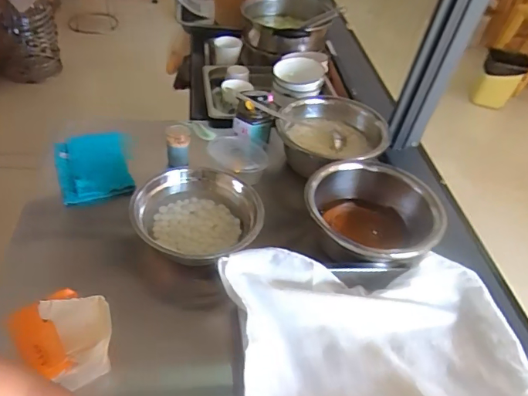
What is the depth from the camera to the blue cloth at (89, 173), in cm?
86.4
